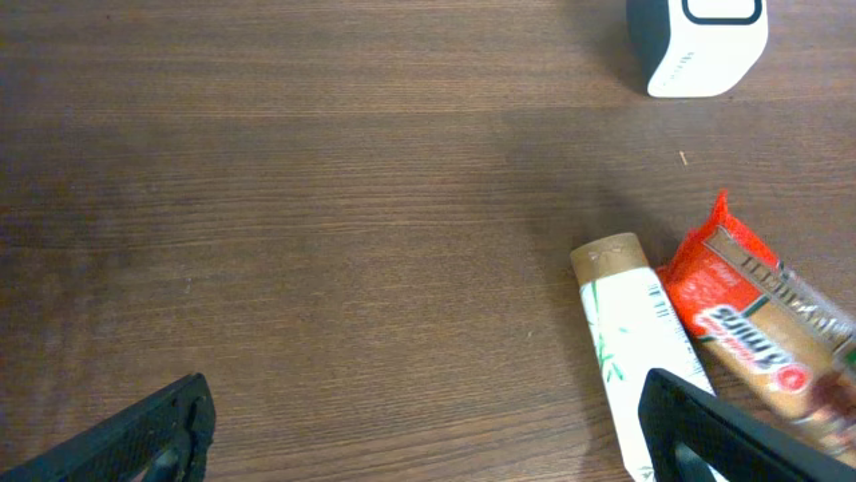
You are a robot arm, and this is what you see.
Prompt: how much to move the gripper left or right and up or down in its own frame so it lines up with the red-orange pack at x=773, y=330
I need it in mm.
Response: right 210mm, down 91mm

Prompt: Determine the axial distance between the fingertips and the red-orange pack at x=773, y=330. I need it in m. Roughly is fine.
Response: 0.14m

